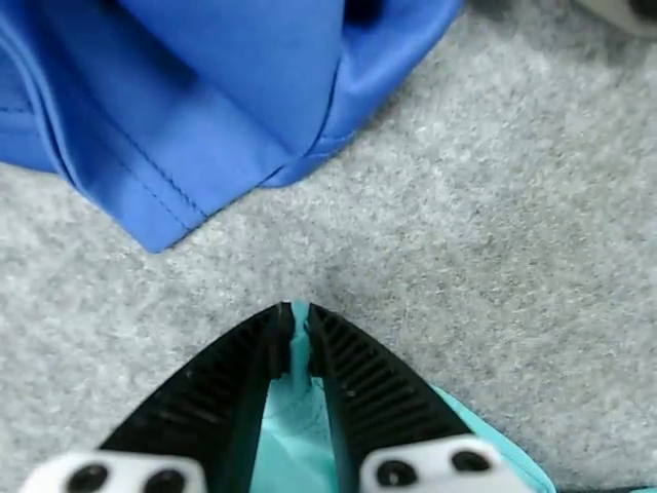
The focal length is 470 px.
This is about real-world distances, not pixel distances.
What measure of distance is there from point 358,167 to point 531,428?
0.381 ft

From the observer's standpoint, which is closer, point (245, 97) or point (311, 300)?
point (245, 97)

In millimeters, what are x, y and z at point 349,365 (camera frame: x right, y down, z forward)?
(7, 28, 105)

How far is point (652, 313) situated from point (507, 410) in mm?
57

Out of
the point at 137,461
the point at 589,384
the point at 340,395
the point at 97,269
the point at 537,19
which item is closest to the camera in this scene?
the point at 137,461

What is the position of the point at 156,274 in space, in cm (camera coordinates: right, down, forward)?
(-4.8, 1.0, 14.1)

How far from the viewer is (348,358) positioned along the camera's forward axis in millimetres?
108

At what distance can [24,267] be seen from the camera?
13.8cm

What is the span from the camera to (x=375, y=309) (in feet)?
0.488

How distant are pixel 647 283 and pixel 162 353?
156mm

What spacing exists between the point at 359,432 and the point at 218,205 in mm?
72

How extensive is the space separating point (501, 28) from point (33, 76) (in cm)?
10.6

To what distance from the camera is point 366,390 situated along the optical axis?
96 mm

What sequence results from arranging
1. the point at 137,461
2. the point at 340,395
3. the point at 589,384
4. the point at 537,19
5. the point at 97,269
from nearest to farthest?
the point at 137,461, the point at 340,395, the point at 537,19, the point at 97,269, the point at 589,384

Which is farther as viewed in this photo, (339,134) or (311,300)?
(311,300)

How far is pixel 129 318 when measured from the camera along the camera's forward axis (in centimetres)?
14.6

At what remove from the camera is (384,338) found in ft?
0.502

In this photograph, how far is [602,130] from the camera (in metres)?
0.130

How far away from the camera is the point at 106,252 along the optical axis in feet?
0.451

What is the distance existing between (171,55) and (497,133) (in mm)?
87

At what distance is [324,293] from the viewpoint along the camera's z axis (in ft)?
0.479

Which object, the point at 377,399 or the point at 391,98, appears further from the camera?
the point at 391,98

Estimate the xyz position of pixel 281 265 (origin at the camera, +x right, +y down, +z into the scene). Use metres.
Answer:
(-0.010, 0.007, 0.142)
